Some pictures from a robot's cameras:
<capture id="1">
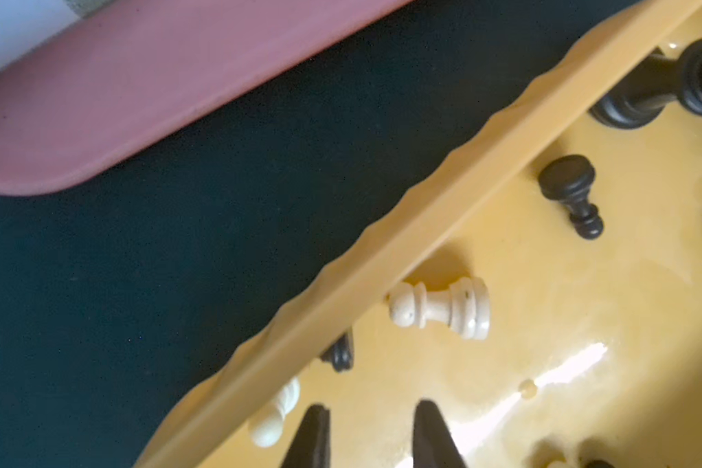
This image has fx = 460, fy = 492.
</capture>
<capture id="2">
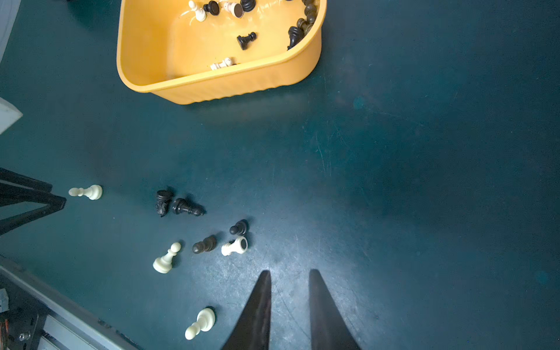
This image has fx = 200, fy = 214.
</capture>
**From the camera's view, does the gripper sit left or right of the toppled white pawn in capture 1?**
left

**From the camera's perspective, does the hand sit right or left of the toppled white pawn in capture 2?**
right

